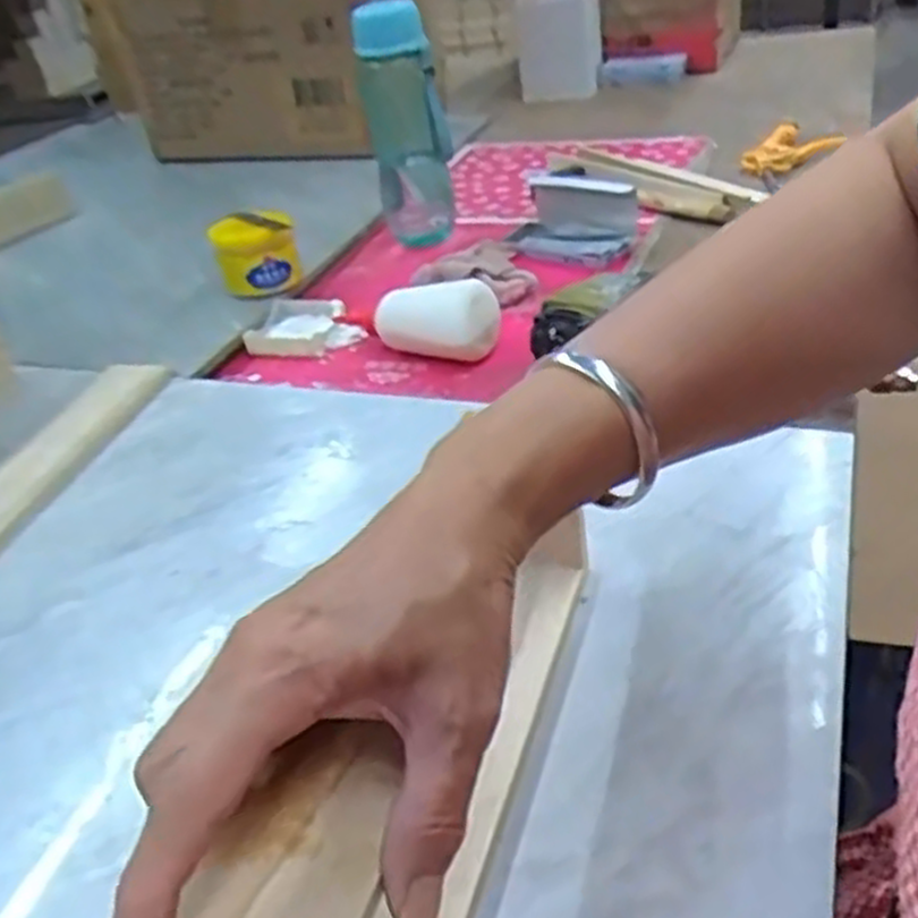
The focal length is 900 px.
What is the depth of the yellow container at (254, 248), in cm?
86.1
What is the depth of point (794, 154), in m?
1.002
